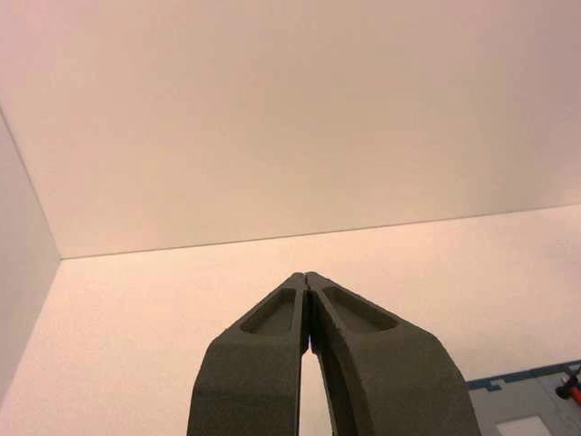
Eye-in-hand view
<question>What's farther from the viewpoint: the surface at x=568, y=382 or the surface at x=313, y=18?</question>
<answer>Farther: the surface at x=313, y=18</answer>
<question>Nearer to camera: the surface at x=34, y=148, or the surface at x=386, y=193?</question>
<answer>It's the surface at x=34, y=148.</answer>
<question>The surface at x=241, y=334 or the surface at x=473, y=322: which one is farther away from the camera?</question>
<answer>The surface at x=473, y=322 is the farther one.</answer>
<question>does the camera sit more than 100 cm from the surface at x=195, y=220
(yes/no)</question>
<answer>no</answer>
<question>What is the direct line distance between the surface at x=241, y=334 and the surface at x=195, y=220?</question>
<answer>Just about 61.2 cm.</answer>
<question>Based on this photo, what's the distance between the surface at x=386, y=193 and the surface at x=313, y=18?</question>
<answer>Just about 33.2 cm.</answer>
<question>Estimate, in the real 3D scene, the distance from the surface at x=568, y=382 to the surface at x=34, y=148.</question>
<answer>About 73.2 cm apart.</answer>
